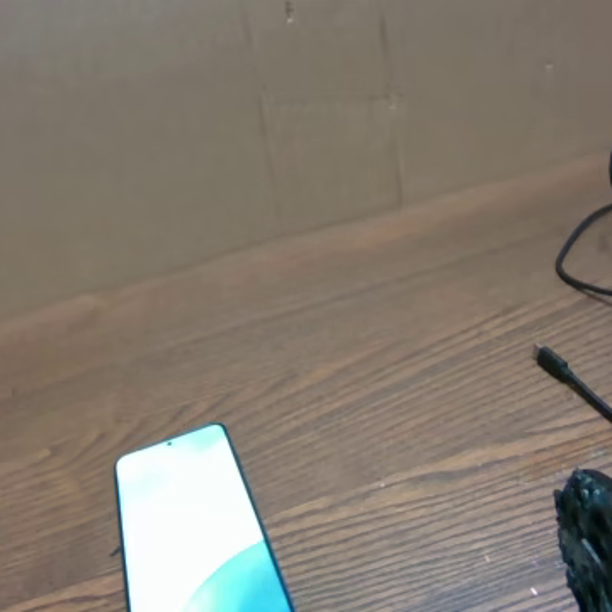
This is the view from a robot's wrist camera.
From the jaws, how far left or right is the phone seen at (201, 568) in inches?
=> 1.1 inches left
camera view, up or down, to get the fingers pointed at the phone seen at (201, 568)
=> Down
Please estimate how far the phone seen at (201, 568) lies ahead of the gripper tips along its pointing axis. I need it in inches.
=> ~4.6 inches
